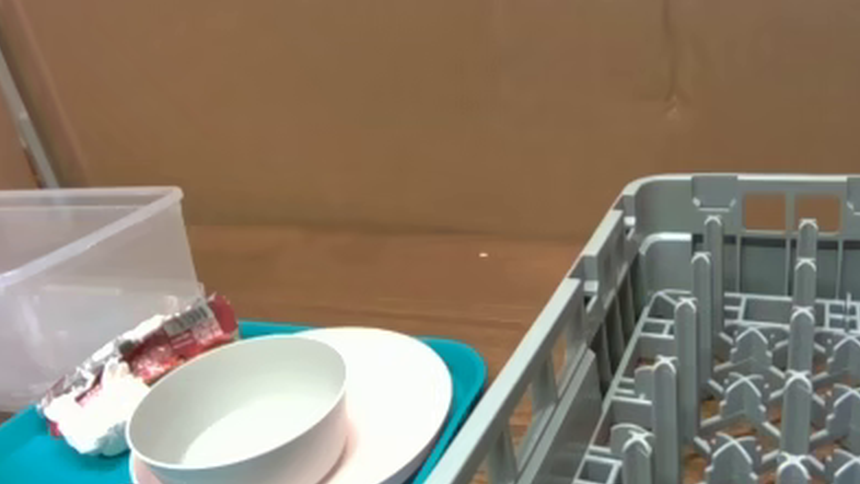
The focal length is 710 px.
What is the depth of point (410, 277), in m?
0.635
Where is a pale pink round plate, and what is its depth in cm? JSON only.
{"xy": [397, 371], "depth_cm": 45.6}
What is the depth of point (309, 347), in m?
0.435
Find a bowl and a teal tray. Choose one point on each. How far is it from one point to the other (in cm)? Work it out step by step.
Bowl: at (235, 425), depth ≈ 43.2 cm
Teal tray: at (16, 480), depth ≈ 42.8 cm
Offset in the image plane ≈ 13.7 cm
Depth offset = 43.2 − 42.8 = 0.4 cm
Total distance = √(offset in the image plane² + depth offset²) = √(13.7² + 0.4²) = 13.7 cm
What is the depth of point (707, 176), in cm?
46.8
